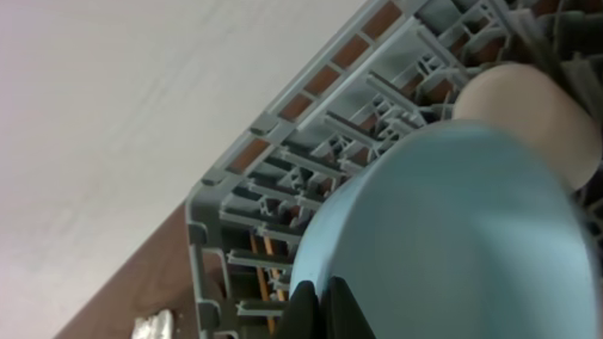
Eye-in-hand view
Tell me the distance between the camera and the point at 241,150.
43.0 centimetres
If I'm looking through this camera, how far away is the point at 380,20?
34.6 centimetres
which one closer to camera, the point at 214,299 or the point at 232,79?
the point at 214,299
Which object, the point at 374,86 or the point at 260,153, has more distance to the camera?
the point at 260,153
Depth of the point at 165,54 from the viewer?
46.3 centimetres
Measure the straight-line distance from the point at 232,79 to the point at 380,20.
23.2 centimetres
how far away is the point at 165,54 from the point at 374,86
26.6 centimetres
